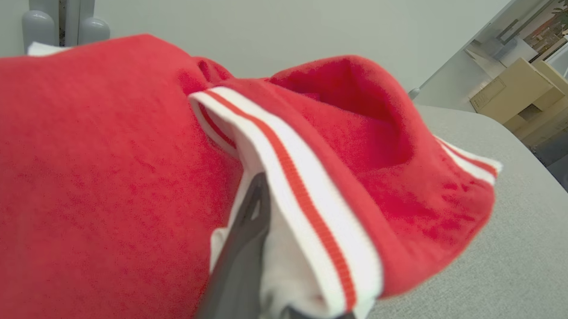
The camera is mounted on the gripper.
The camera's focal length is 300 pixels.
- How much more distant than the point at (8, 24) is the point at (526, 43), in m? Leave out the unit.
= 3.17
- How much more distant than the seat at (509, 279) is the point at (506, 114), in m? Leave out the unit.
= 1.71
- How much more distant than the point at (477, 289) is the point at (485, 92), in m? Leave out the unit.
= 1.86
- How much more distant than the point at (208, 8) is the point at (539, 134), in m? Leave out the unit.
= 1.45
